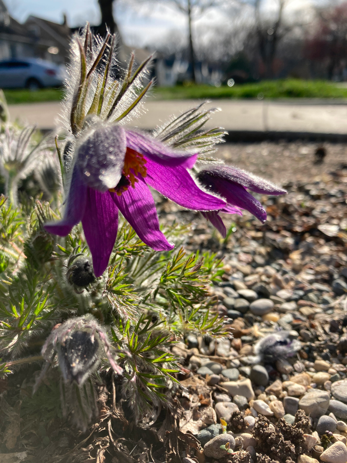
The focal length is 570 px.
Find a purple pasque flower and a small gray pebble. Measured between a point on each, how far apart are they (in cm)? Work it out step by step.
Purple pasque flower: at (125, 188), depth: about 22.1 cm
Small gray pebble: at (216, 446), depth: about 24.0 cm
Offset across the image: about 11.3 cm
Depth offset = 24.0 - 22.1 = 1.9 cm
Straight-line distance = sqrt(offset across the image^2 + depth offset^2) = sqrt(11.3^2 + 1.9^2) = 11.5 cm
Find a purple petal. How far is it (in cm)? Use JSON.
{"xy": [100, 227], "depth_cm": 21.5}
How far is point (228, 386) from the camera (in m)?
0.28
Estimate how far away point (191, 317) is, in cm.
26.1
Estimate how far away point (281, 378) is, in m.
0.29
